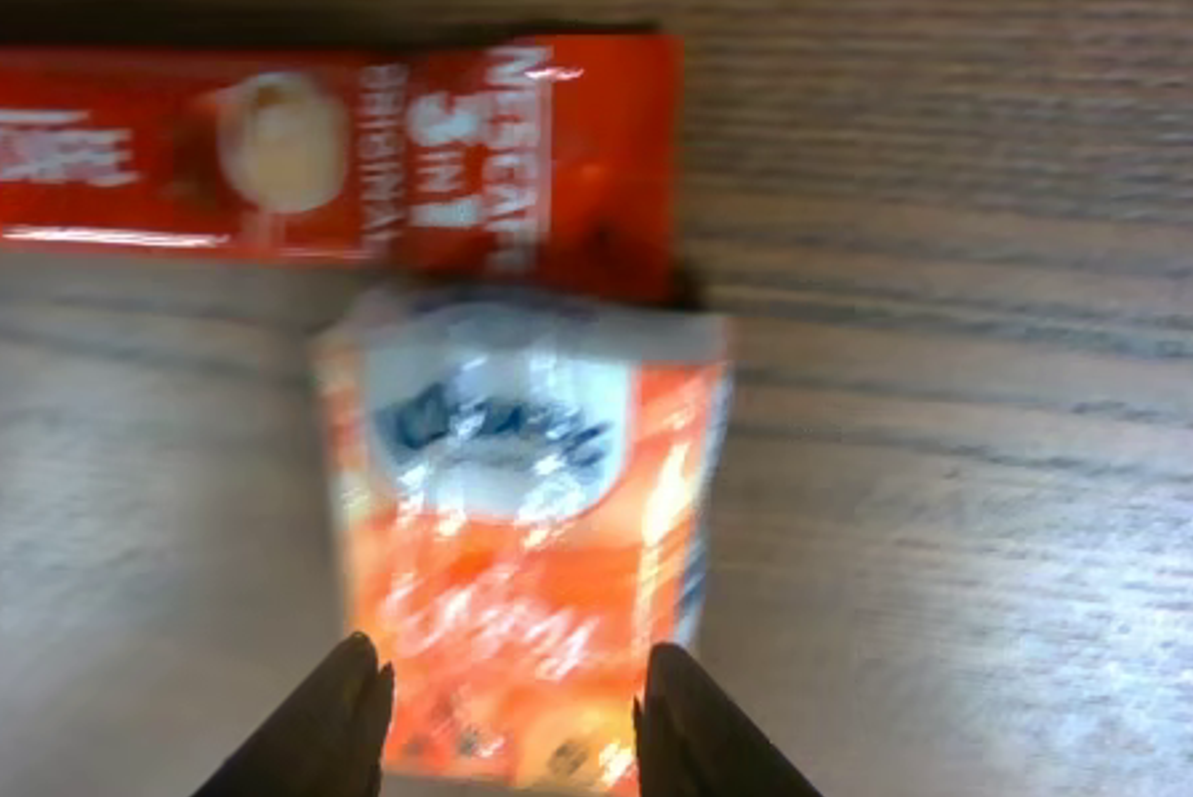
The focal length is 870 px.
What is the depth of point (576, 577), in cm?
11.6
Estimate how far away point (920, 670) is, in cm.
14.3
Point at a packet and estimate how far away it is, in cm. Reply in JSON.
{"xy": [523, 401], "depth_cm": 10.9}
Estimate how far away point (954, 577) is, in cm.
13.5
